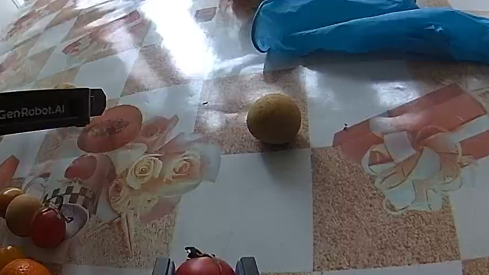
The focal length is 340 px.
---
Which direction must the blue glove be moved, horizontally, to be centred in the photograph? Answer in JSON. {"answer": "left"}
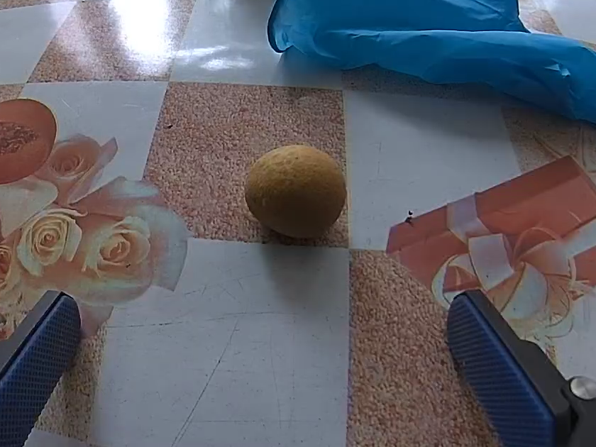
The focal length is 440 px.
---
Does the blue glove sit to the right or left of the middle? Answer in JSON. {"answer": "right"}
